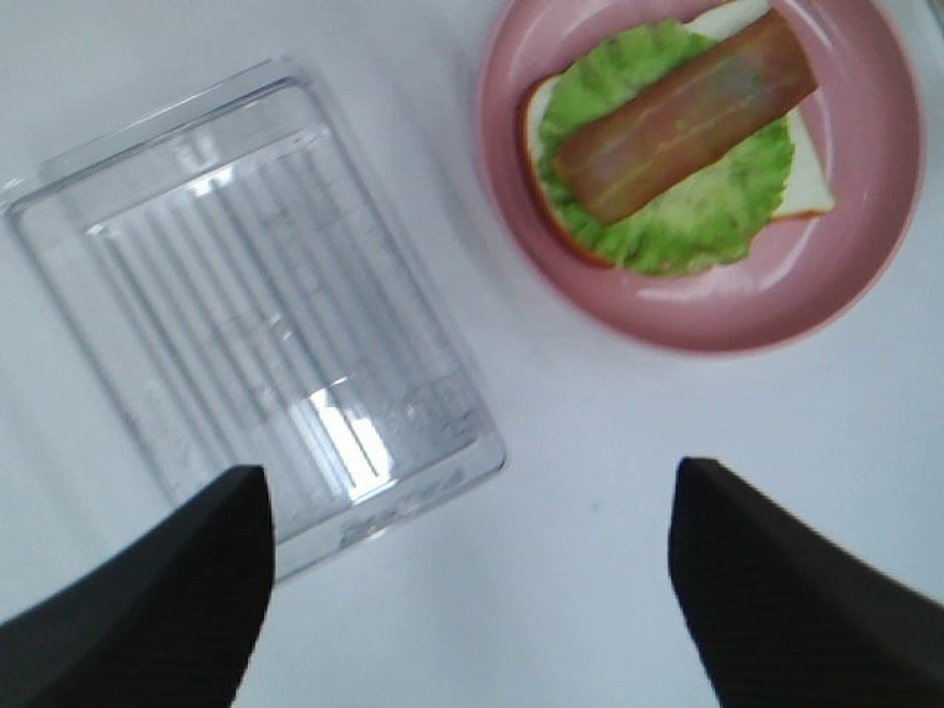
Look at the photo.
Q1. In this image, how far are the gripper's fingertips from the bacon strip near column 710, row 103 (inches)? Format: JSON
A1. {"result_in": 10.4}

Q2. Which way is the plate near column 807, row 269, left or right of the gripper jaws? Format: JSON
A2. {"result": "right"}

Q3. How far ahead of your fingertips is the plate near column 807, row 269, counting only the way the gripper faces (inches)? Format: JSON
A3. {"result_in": 9.4}

